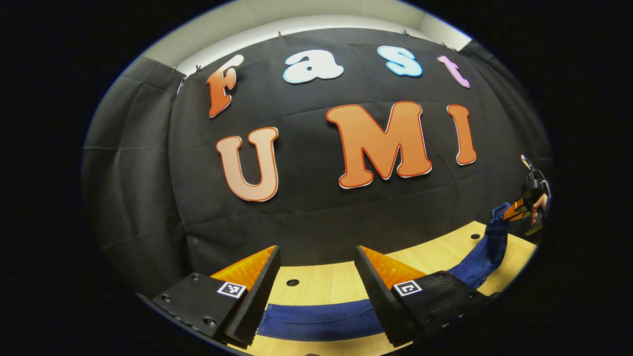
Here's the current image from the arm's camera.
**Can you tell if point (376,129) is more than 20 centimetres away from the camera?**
yes

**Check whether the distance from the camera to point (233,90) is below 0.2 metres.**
no

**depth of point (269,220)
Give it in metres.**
0.586 metres, roughly.

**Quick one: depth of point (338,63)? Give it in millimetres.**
448 millimetres or so.

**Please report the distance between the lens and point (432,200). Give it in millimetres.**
Around 526 millimetres.

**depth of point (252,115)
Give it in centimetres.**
Point (252,115) sits about 51.4 centimetres away.

